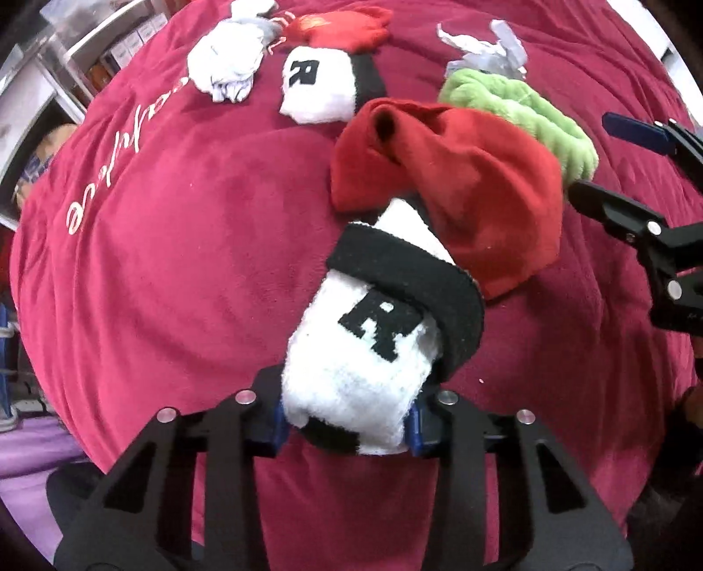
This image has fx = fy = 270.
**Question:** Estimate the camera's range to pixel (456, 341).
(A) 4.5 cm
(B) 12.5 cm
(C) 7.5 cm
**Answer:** (C) 7.5 cm

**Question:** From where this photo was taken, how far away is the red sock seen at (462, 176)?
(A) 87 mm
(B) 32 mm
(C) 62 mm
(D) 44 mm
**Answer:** (A) 87 mm

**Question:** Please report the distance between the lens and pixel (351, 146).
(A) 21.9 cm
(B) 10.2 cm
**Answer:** (B) 10.2 cm

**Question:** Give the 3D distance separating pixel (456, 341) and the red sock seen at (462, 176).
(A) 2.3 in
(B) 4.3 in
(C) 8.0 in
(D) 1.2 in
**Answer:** (A) 2.3 in

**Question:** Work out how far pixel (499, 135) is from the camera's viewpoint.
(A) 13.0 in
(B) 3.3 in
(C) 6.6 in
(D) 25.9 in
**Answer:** (B) 3.3 in

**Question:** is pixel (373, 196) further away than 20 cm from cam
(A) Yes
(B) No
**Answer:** (B) No

